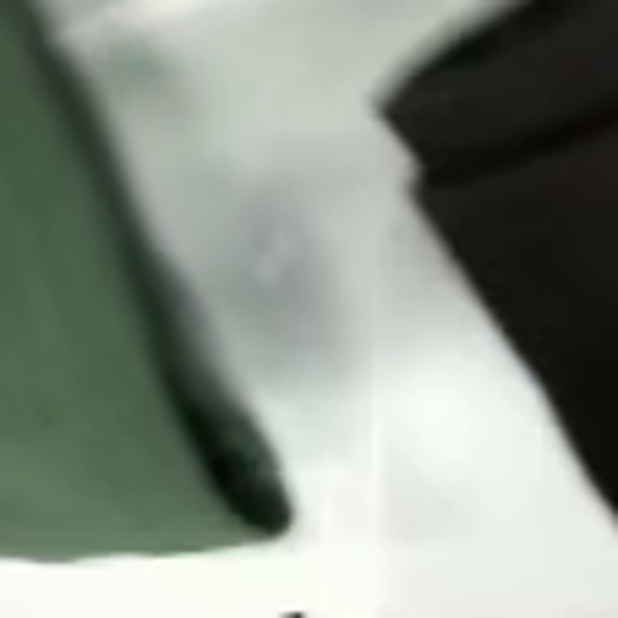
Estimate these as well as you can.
I'd like the distance from the camera to the spot at 407,522.
214 mm
Would the spot at 325,216 be more than 400 mm from the camera in this shot?
no
farther from camera: the spot at 500,8 than the spot at 380,478?
no
At what distance from the camera does the spot at 57,270 appear?
203 mm
